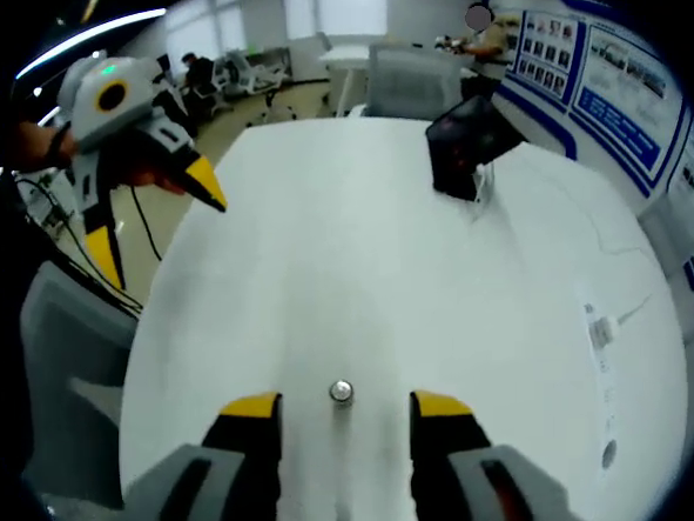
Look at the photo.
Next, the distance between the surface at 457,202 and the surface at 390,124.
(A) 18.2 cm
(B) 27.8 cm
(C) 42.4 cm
B
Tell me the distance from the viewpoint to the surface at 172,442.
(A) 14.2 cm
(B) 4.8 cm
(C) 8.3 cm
A
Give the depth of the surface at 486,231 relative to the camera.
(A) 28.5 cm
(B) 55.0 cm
A
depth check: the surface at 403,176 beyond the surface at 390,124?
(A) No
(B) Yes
A
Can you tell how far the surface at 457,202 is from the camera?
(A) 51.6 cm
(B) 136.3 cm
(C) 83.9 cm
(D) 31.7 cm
D
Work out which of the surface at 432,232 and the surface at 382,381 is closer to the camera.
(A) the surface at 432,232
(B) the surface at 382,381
B
